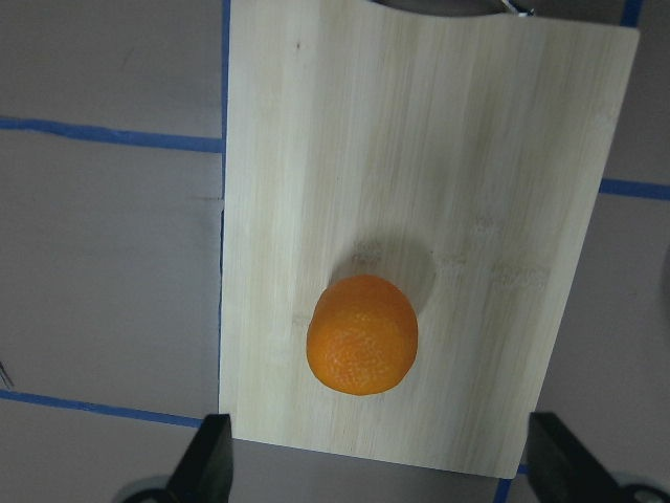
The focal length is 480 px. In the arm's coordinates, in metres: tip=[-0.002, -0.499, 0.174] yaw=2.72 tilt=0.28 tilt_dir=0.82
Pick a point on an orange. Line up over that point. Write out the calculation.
Orange: pixel (362, 332)
Spot straight below the gripper: (380, 251)
Offset right in the picture ≈ -0.008 m
Offset up in the picture ≈ -0.023 m
Picture right, in the arm's axes = (cos(yaw), sin(yaw)) = (cos(2.72), sin(2.72)) = (-0.912, 0.409)
Picture up, in the arm's axes = (-sin(yaw), cos(yaw)) = (-0.409, -0.912)
Move = offset right × picture right + offset up × picture up = -0.008 × (-0.912, 0.409) + (-0.023) × (-0.409, -0.912) = (0.017, 0.018) m
Target = tip + move = (-0.002, -0.499) + (0.017, 0.018) = (0.015, -0.481) m
Length of the move = √(0.017² + 0.018²) = 0.025 m
Lined up to begin with (within 0.02 m)? 0.025 ≥ 0.02, so no
